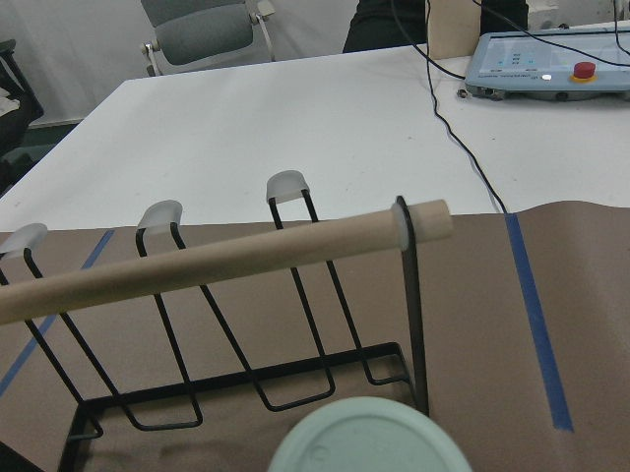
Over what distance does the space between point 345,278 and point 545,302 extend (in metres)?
0.150

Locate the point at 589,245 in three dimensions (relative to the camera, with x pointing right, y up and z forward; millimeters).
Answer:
(215, -5, 359)

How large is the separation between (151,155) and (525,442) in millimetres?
764

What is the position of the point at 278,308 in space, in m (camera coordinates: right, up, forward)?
(-0.030, -0.056, 0.370)

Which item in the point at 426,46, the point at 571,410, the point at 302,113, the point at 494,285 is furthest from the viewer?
the point at 426,46

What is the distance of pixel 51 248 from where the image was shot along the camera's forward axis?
0.491m

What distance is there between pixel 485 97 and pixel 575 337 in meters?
0.561

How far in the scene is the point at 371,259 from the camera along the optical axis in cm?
39.1

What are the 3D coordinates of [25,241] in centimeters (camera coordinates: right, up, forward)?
(-14.2, -0.1, 22.4)

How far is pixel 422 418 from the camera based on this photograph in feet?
0.428

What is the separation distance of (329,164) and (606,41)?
0.523 m

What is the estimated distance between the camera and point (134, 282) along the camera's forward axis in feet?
0.524

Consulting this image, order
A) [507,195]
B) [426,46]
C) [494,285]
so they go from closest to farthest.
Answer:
[494,285]
[507,195]
[426,46]

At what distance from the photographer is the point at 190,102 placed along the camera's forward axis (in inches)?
39.02

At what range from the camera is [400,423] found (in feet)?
0.421

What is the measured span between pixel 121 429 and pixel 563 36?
2.978 feet

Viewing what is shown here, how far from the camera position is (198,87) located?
1052mm

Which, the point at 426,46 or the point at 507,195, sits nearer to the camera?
the point at 507,195

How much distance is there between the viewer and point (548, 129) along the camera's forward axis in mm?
668

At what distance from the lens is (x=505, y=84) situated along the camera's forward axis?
2.390 ft

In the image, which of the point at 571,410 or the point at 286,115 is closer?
the point at 571,410

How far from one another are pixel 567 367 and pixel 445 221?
199 millimetres
